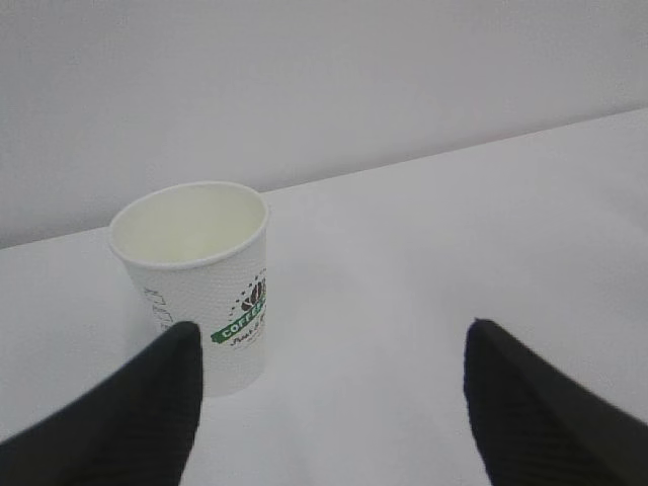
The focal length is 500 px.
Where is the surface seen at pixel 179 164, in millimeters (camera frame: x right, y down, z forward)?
(-150, -64, 518)

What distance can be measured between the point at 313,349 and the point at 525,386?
0.270 meters

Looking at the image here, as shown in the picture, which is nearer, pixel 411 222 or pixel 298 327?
pixel 298 327

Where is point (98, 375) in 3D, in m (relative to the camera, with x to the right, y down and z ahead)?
(-0.152, 0.100, 0.339)

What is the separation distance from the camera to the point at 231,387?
316 millimetres

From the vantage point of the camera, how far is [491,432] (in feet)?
0.339

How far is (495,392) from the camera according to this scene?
0.101m

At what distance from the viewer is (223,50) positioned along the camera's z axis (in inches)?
18.43

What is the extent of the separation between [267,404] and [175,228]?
0.125m

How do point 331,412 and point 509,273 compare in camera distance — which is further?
point 509,273

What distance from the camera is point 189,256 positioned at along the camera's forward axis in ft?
1.080

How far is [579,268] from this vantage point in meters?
0.410

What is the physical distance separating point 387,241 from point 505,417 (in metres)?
0.359

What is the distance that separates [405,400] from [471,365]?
209 mm

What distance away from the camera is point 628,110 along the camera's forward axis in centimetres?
72.3

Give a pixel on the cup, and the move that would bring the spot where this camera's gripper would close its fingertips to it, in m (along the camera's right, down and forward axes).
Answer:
[197,285], offset (-0.067, -0.006, 0.134)

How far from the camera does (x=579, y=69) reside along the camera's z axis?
2.110 feet

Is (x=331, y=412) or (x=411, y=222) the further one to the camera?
(x=411, y=222)
